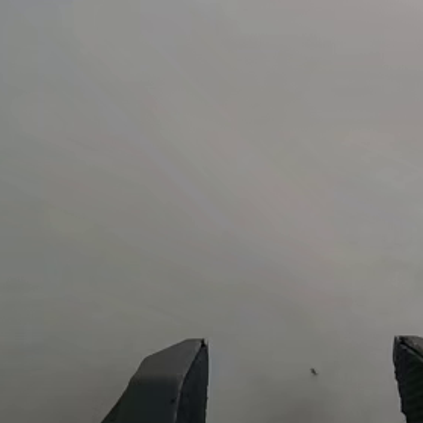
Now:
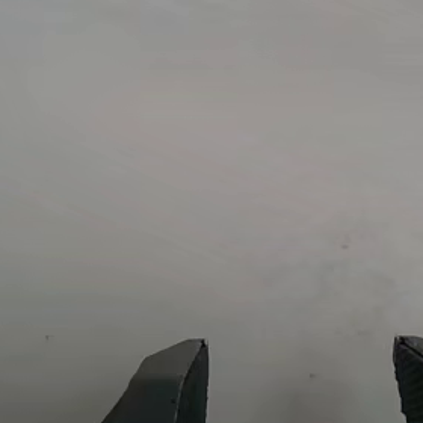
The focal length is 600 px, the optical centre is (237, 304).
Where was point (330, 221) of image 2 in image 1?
[406, 254]
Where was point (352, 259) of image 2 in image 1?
out of view
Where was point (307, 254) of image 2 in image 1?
[383, 283]
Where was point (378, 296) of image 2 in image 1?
out of view
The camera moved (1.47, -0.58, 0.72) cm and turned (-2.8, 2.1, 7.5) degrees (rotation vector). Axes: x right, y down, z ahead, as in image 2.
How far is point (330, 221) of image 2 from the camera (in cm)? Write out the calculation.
Same point in image 1: (406, 254)
Lens distortion: small
Corrected for the turn = (406, 254) rotated by (2.8, -2.1, -7.5) degrees = (374, 205)
Shift in x = 374 - 330 = 44 px
Pixels from centre = 374 - 237 = 137 px
Depth = (focal length · move right - pixels from centre · move ahead) / shift = (600 · 1.47 - 137 · 0.72) / 44 = (882 - 98.64) / 44 = 783.36 / 44 = 17.8 cm
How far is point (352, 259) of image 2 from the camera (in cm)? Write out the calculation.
Same point in image 1: out of view, so can't triangulate
Depth by eye ≈ 16.7 cm
